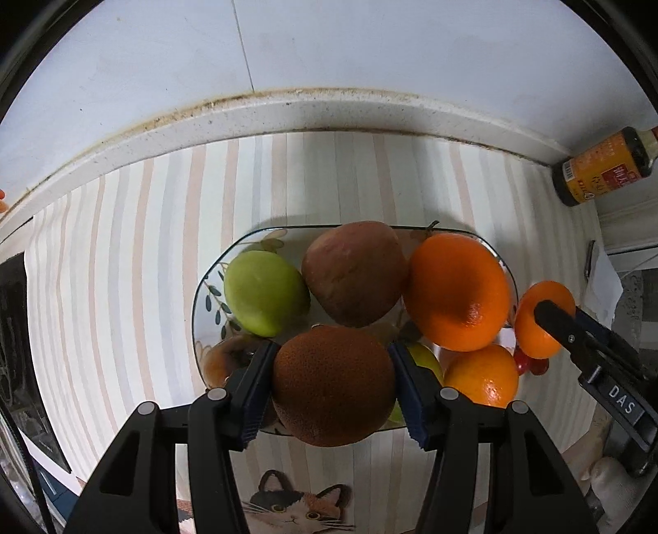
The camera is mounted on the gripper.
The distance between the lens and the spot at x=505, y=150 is 226 mm.
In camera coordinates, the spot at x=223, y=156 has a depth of 200 mm.
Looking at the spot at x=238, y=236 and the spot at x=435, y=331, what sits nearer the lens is the spot at x=435, y=331.
